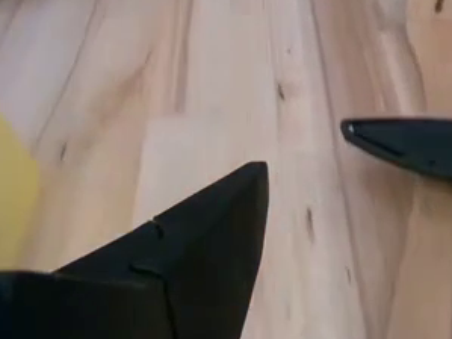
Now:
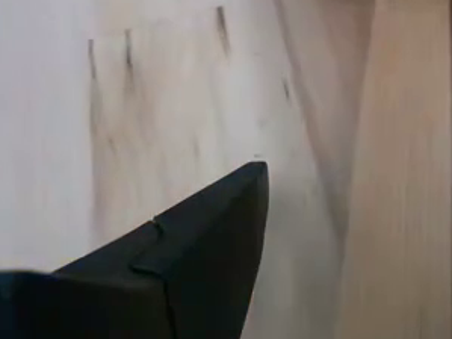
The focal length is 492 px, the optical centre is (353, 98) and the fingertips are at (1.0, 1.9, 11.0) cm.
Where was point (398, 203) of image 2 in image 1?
out of view
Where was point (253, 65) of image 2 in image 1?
[328, 256]
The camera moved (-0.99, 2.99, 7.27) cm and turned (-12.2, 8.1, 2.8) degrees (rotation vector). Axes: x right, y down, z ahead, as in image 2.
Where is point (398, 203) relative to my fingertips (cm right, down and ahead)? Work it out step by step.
In image 1: out of view, so can't triangulate
Estimated depth ≈ 10.9 cm
Right of the camera = (x − centre x) × depth ÷ focal length = (398 − 353) × 10.9 ÷ 492 = 1.0 cm
Down from the camera = (y − centre y) × depth ÷ focal length = (203 − 98) × 10.9 ÷ 492 = 2.3 cm
From the fingertips = (right, down, depth) − fingertips = (1.0, 2.3, 10.9) − (1.0, 1.9, 11.0) = (0.0, 0.4, -0.1) cm
Between the fingers? yes
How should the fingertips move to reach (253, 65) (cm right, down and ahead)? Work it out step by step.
In image 1: (328, 256)
Lens distortion: small
Corrected for the turn = (328, 256) rotated by (12.2, -8.1, -2.8) degrees = (265, 150)
Disparity in y = 150 − 65 = 85 px
Pixels from centre = 150 − 98 = 52 px
Depth = (focal length × move down − pixels from centre × move ahead) ÷ disparity = (492 × 2.99 − 52 × 7.27) ÷ 85 = (1471.08 − 378.04) ÷ 85 = 1093.04 ÷ 85 = 12.9 cm
Right of the camera = (x − centre x) × depth ÷ focal length = (253 − 353) × 12.9 ÷ 492 = -2.6 cm
Down from the camera = (y − centre y) × depth ÷ focal length = (65 − 98) × 12.9 ÷ 492 = -0.9 cm
From the fingertips = (right, down, depth) − fingertips = (-2.6, -0.9, 12.9) − (1.0, 1.9, 11.0) = (-3.6, -2.8, 1.9) cm
Between the fingers? no
